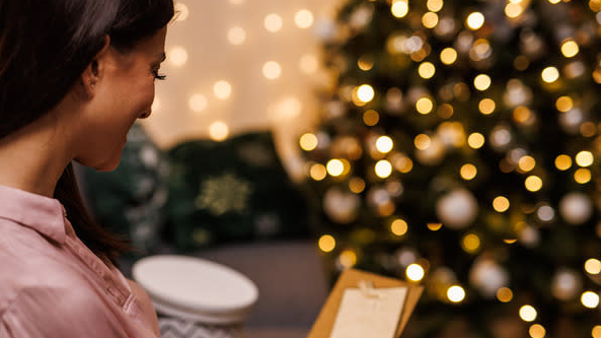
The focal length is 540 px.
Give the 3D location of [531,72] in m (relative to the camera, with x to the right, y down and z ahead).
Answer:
(0.83, -0.35, 2.02)

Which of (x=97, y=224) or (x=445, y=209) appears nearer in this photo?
(x=97, y=224)

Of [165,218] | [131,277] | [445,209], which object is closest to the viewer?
[131,277]

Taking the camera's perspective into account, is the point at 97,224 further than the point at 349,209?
No

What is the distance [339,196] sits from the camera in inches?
81.0

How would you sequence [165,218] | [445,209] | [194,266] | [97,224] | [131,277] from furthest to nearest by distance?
[165,218]
[445,209]
[131,277]
[194,266]
[97,224]

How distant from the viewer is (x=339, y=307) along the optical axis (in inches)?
34.9

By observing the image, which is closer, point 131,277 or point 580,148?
point 131,277

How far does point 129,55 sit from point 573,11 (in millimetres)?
1880

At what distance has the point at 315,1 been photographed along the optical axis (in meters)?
2.53

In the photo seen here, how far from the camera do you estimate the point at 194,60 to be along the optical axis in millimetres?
2349

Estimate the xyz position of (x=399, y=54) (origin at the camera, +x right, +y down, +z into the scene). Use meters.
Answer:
(0.35, -0.40, 1.95)

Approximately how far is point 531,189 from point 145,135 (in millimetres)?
1396

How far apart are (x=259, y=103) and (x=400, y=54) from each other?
0.80m

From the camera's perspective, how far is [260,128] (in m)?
2.37

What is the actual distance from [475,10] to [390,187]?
26.4 inches

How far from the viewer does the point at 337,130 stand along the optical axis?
2.21m

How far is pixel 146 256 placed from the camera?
184 centimetres

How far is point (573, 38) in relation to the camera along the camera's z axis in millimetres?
1943

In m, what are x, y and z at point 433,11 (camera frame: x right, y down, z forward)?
(0.46, -0.55, 1.95)

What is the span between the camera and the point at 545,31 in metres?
1.97

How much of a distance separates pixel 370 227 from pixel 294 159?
0.64 metres

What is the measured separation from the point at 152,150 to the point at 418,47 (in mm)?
1024
